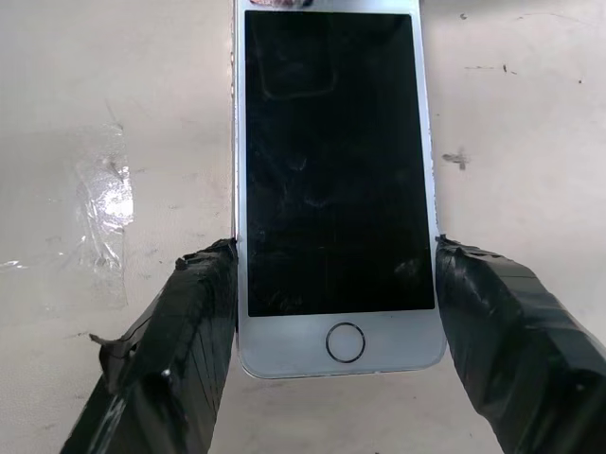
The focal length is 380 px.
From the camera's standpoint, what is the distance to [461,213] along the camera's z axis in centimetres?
11.5

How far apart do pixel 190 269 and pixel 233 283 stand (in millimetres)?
16

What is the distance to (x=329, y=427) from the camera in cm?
10.4

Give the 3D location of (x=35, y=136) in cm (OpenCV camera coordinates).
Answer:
(-7.7, -2.7, 10.9)

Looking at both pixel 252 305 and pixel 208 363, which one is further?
pixel 252 305

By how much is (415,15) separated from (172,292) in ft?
0.34

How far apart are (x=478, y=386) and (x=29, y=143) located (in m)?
0.13

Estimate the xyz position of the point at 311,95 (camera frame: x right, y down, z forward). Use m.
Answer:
(0.004, -0.037, 0.104)

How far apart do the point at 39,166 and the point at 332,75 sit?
0.293 ft

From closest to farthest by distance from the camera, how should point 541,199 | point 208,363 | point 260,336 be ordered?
1. point 208,363
2. point 260,336
3. point 541,199

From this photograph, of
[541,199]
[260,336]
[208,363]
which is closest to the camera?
[208,363]

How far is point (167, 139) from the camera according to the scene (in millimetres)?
111

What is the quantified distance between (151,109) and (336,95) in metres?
0.06

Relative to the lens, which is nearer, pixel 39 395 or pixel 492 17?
pixel 39 395

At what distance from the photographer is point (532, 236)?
0.12 m

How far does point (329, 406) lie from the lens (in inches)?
4.13

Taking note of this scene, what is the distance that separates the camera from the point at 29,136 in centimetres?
10.9

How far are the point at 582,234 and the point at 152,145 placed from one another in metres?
0.14

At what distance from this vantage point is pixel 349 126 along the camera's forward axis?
0.10 metres

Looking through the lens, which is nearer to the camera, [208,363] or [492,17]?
[208,363]

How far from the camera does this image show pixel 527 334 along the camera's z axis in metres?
0.06

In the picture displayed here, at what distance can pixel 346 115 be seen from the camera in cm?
10.4

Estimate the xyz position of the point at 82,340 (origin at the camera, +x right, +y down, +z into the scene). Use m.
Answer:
(-0.060, 0.032, 0.104)
